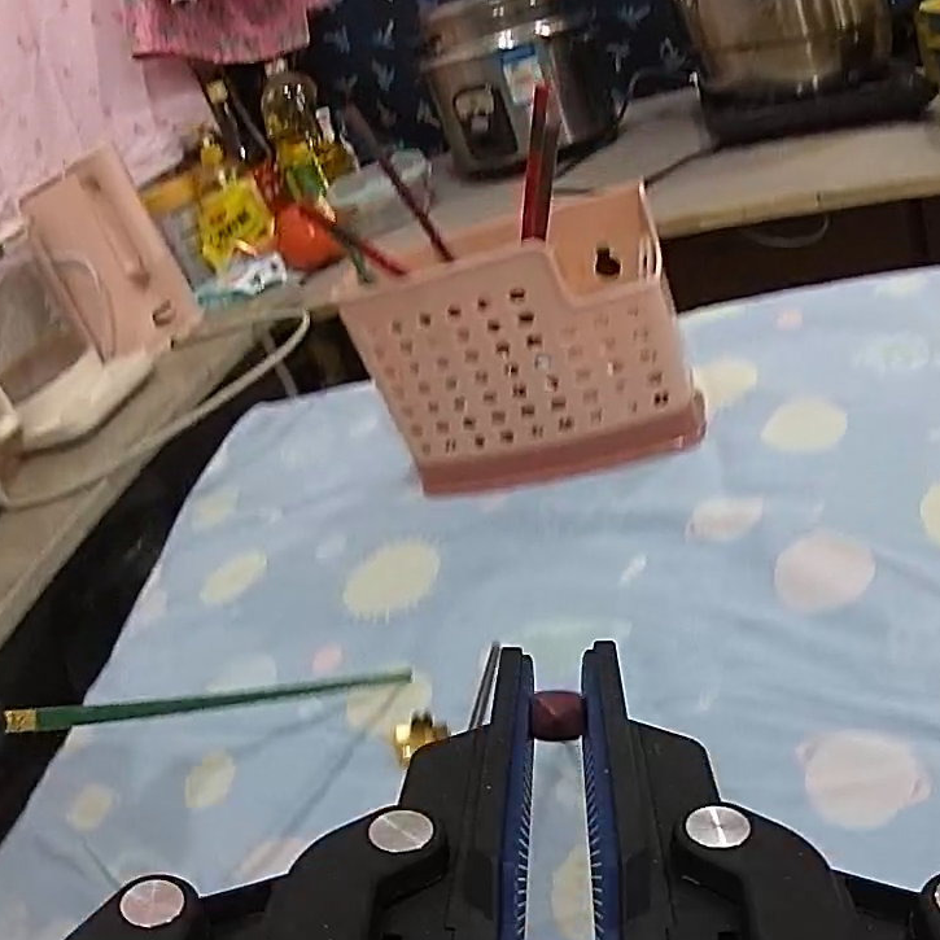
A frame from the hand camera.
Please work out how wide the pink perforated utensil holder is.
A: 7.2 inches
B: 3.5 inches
A: 7.2 inches
